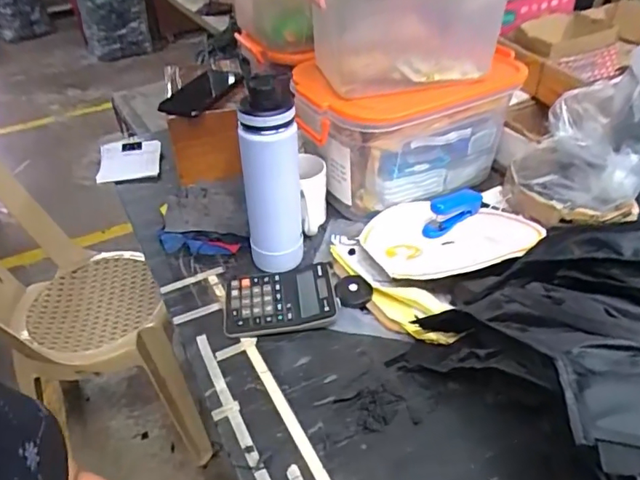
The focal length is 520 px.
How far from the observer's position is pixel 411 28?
791 millimetres

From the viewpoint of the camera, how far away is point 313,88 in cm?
89.1

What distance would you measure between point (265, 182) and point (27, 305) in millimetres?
872

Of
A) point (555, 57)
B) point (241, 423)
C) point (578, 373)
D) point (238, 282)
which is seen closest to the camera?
point (578, 373)

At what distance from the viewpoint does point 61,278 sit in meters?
1.285

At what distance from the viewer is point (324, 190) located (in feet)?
2.593

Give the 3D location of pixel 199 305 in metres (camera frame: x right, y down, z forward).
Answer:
(-0.165, 0.089, 0.698)

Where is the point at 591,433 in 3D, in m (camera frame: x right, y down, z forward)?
(0.185, 0.132, 0.366)

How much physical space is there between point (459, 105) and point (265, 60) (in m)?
0.393

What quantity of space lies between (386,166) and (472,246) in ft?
0.608

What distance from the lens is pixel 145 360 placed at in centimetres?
113.3

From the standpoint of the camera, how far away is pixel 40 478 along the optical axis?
31.9cm

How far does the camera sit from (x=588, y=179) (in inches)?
29.25

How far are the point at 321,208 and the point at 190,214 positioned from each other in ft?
0.704

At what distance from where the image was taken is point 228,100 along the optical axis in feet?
2.697

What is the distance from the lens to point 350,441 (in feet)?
1.758

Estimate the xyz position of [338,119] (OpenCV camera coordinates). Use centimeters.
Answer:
(2.5, -17.0, 73.4)

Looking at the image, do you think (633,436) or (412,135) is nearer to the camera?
(633,436)

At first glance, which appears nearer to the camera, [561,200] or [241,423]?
[241,423]

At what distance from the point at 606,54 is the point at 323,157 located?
0.510m

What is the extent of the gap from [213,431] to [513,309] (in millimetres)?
1107

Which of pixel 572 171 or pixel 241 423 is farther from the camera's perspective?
pixel 572 171

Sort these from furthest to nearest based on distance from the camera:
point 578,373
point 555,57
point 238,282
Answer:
point 555,57
point 238,282
point 578,373
